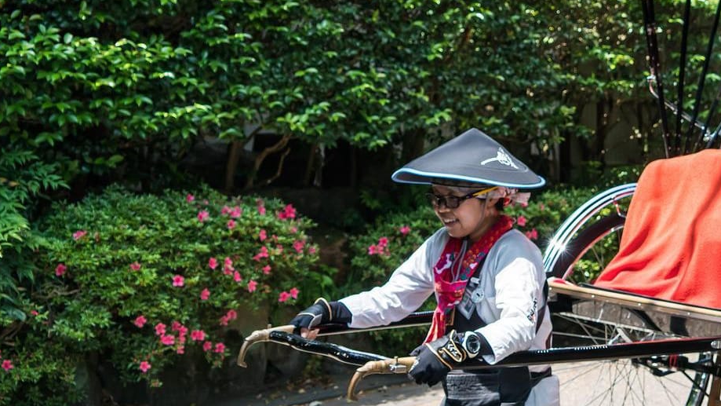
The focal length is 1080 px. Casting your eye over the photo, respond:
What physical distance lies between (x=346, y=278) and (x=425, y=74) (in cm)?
147

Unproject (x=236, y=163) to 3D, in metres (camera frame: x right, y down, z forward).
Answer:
(-0.82, -0.27, 7.36)

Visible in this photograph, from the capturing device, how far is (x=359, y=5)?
7.16 meters

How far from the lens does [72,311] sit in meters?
5.75

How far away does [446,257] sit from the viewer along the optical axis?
3.49 metres

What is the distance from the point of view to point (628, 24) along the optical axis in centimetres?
844

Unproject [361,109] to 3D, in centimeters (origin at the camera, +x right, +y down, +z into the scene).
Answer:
(1, -61, 708)

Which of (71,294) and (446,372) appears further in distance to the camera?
(71,294)

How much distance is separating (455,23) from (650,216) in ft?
11.1

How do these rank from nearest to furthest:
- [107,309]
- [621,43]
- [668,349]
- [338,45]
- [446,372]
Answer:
[446,372] < [668,349] < [107,309] < [338,45] < [621,43]

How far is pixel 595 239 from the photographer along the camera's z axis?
4706 millimetres

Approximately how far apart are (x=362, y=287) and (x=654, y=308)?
3.61 meters

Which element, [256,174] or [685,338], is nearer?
[685,338]

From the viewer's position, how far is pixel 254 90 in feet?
21.7

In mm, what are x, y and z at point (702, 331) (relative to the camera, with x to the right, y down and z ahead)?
(1240, 470, 3831)

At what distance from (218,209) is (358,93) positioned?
123cm

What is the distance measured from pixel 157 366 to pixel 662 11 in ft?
16.7

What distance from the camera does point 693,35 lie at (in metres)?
9.38

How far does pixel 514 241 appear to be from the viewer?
333cm

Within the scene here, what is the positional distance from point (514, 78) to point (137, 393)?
335 centimetres

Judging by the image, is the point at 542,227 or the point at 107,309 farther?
the point at 542,227

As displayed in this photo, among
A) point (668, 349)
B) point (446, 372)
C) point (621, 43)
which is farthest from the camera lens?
point (621, 43)

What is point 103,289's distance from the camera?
580cm
